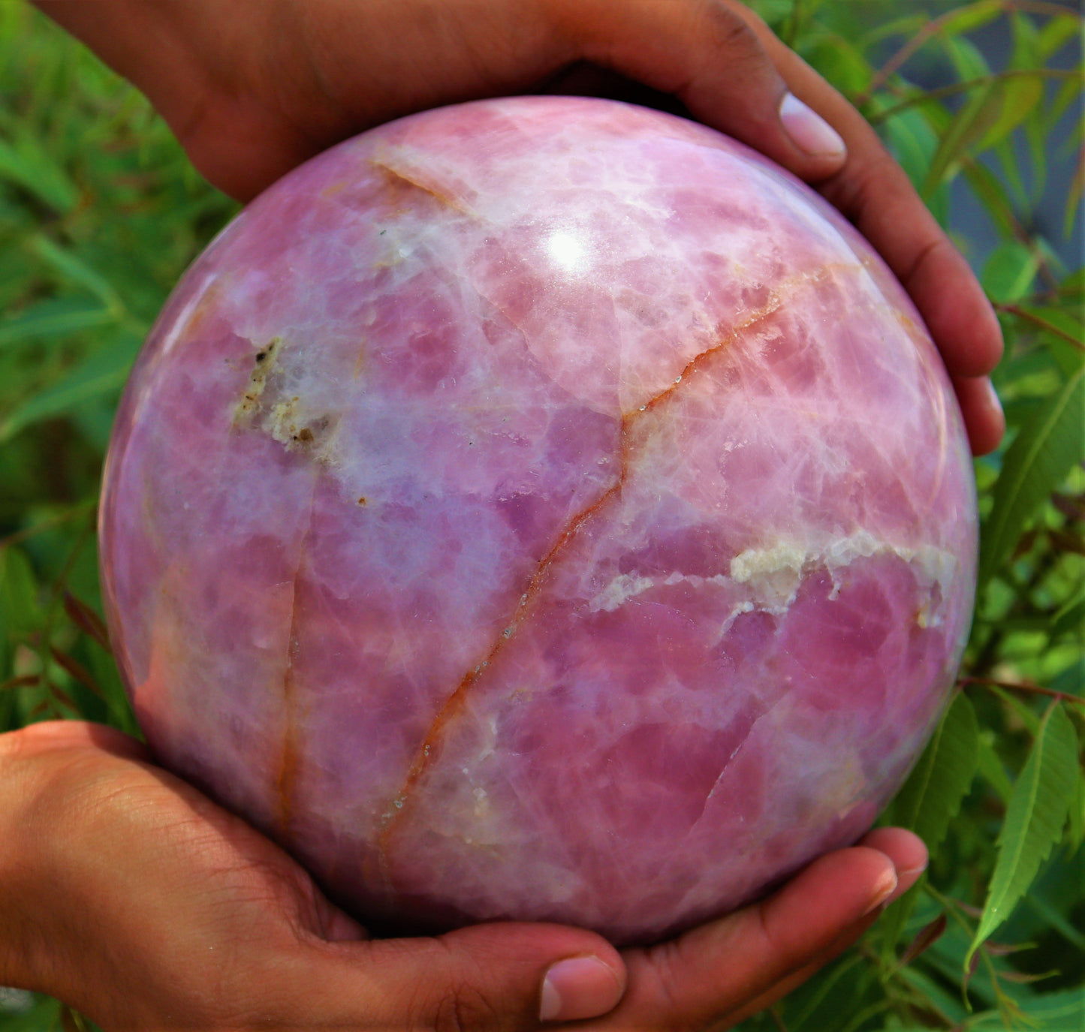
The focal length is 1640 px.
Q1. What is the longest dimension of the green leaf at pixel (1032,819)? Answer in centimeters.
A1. Approximately 5.7cm.

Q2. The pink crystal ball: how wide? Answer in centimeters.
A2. Approximately 16.3cm.

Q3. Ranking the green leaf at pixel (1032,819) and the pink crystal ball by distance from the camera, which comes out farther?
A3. The green leaf.

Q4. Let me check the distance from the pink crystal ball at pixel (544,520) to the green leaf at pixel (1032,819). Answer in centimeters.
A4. Approximately 13.2cm.

